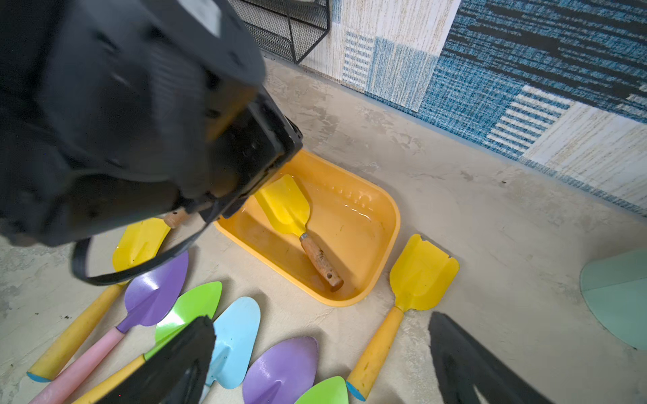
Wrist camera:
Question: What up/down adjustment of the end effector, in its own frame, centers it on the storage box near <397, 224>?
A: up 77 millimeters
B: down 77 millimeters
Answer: B

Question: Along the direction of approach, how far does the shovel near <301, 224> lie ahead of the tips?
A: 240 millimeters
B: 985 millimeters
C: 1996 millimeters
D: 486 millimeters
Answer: A

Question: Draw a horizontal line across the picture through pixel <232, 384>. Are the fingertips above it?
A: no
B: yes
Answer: B

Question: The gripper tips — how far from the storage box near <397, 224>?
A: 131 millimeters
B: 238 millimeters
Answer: B

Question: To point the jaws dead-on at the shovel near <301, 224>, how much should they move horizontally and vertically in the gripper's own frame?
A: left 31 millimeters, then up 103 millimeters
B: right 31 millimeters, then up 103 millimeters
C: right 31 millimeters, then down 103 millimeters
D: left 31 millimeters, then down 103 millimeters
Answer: D

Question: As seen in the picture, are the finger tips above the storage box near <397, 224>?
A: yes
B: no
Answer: B

